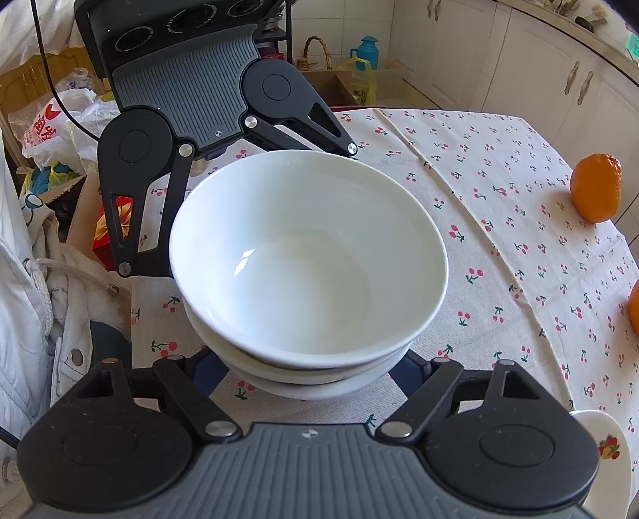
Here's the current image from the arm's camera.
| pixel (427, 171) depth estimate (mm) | 276 |
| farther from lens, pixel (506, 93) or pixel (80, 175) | pixel (506, 93) |
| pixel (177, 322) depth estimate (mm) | 188 |
